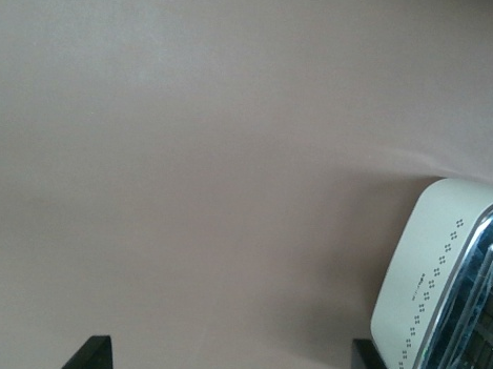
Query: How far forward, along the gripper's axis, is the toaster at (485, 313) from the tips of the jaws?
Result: Roughly 21.7 cm.
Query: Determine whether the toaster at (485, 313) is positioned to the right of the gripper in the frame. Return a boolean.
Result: true
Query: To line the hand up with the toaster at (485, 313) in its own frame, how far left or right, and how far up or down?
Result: Right: 22.8 cm, down: 7.7 cm.
